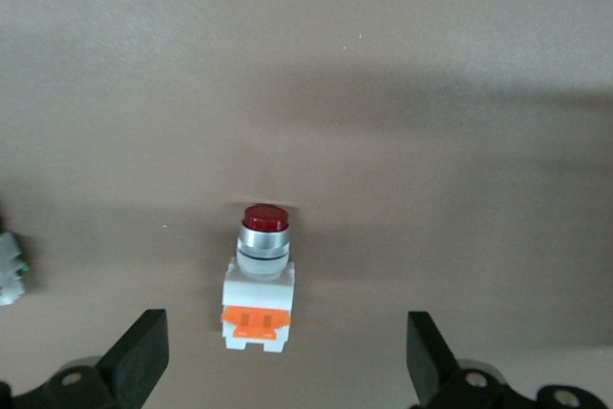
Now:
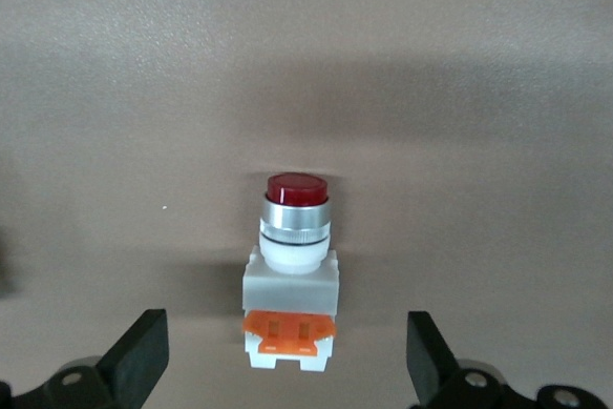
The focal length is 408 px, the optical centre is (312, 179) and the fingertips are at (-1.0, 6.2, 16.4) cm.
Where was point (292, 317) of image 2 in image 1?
[258, 311]
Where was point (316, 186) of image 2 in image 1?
[280, 217]
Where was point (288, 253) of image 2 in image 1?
[257, 265]
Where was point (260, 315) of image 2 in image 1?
[235, 309]
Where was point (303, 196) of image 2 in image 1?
[270, 224]
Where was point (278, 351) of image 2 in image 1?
[248, 336]
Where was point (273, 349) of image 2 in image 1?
[244, 334]
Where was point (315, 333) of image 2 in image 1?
[275, 323]
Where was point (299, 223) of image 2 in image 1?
[266, 244]
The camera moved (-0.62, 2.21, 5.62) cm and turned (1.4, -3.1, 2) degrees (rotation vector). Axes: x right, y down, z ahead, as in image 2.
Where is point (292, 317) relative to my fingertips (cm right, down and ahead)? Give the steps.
Match in image 1: (258, 311)
Lens distortion: small
With the camera's turn undone = (258, 311) rotated by (-1.4, 3.1, -2) degrees = (285, 323)
Shift in x = 285 - 292 = -7 px, too small to triangulate
Depth ~ 15.9 cm
Right of the camera = (x - centre x) * depth / focal length = (292 - 312) * 15.9 / 408 = -0.8 cm
Down from the camera = (y - centre y) * depth / focal length = (317 - 179) * 15.9 / 408 = 5.4 cm
From the fingertips = (right, down, depth) - fingertips = (-0.8, 5.4, 15.9) - (-1.0, 6.2, 16.4) = (0.2, -0.8, -0.5) cm
Between the fingers? yes
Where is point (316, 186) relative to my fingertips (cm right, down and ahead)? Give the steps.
Match in image 1: (280, 217)
Lens distortion: small
With the camera's turn undone = (280, 217) rotated by (-1.4, 3.1, -2) degrees = (304, 228)
Shift in y = 228 - 186 = 42 px
Pixels from centre = 228 - 179 = 49 px
Depth = (focal length * move down - pixels from centre * move ahead) / shift = (408 * 2.21 - 49 * 5.62) / 42 = (901.68 - 275.38) / 42 = 626.3 / 42 = 14.9 cm
Right of the camera = (x - centre x) * depth / focal length = (316 - 312) * 14.9 / 408 = 0.1 cm
Down from the camera = (y - centre y) * depth / focal length = (186 - 179) * 14.9 / 408 = 0.3 cm
From the fingertips = (right, down, depth) - fingertips = (0.1, 0.3, 14.9) - (-1.0, 6.2, 16.4) = (1.1, -5.9, -1.5) cm
Between the fingers? no
